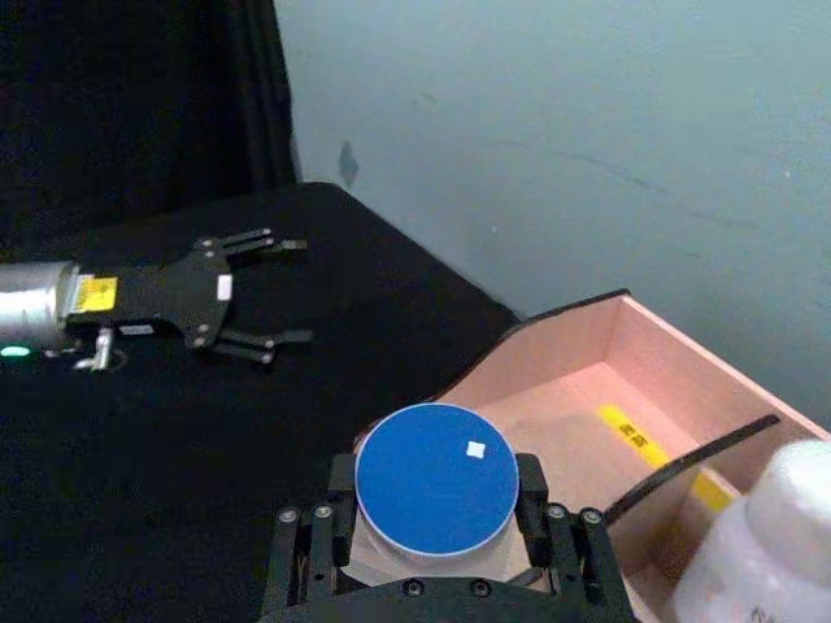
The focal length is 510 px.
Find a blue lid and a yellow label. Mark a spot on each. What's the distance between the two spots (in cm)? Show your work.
Blue lid: at (436, 476), depth ≈ 14.5 cm
Yellow label: at (96, 292), depth ≈ 32.2 cm
Difference across the image ≈ 21.6 cm
Depth difference = 32.2 − 14.5 = 17.7 cm
Distance = √(difference across the image² + depth difference²) = √(21.6² + 17.7²) = 27.9 cm
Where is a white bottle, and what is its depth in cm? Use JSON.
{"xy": [760, 570], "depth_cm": 15.5}
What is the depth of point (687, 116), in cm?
31.9
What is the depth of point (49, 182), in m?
0.77
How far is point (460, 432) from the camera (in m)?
0.15
